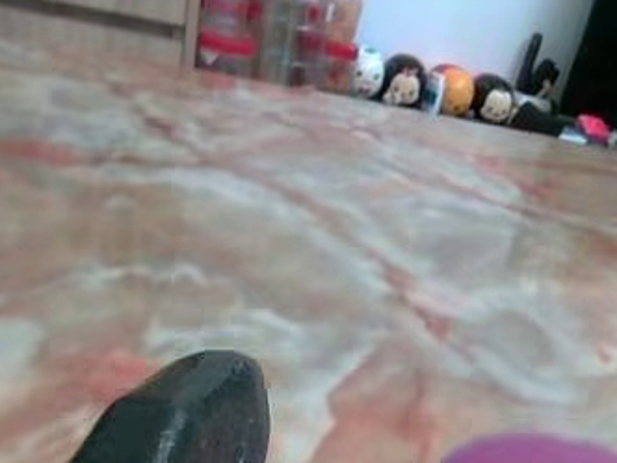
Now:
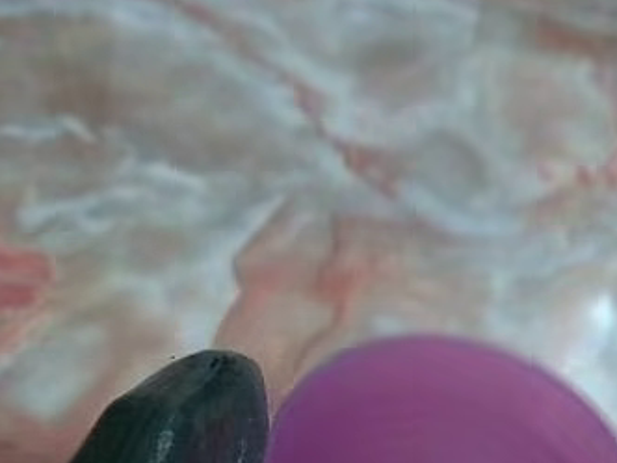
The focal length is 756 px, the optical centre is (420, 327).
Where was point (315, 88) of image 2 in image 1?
[397, 265]
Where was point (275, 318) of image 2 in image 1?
[367, 447]
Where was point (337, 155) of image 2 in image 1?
[419, 320]
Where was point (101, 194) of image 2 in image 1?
[213, 328]
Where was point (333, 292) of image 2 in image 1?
[418, 433]
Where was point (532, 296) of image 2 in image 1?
hidden
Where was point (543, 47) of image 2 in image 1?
[594, 254]
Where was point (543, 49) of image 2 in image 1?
[595, 256]
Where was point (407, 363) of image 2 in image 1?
[535, 454]
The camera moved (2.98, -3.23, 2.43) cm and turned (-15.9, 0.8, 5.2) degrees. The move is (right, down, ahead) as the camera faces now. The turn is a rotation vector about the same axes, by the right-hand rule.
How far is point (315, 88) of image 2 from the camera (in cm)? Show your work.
Same point in image 1: (397, 265)
Lens distortion: small
Without the rotation = (397, 265) rotated by (15.9, -0.8, -5.2) degrees = (369, 46)
Disparity in x = 369 - 315 = 54 px
Pixels from centre = 369 - 420 = -51 px
Depth = (focal length * move right - pixels from centre * move ahead) / disparity = (756 * 2.98 - (-51) * 2.43) / 54 = (2252.88 - (-123.93)) / 54 = 2376.81 / 54 = 44.0 cm
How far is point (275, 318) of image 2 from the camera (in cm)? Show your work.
Same point in image 1: (367, 447)
Lens distortion: small
Without the rotation = (367, 447) rotated by (15.9, -0.8, -5.2) degrees = (358, 241)
Disparity in x = 358 - 275 = 83 px
Pixels from centre = 358 - 420 = -62 px
Depth = (focal length * move right - pixels from centre * move ahead) / disparity = (756 * 2.98 - (-62) * 2.43) / 83 = (2252.88 - (-150.66)) / 83 = 2403.54 / 83 = 29.0 cm
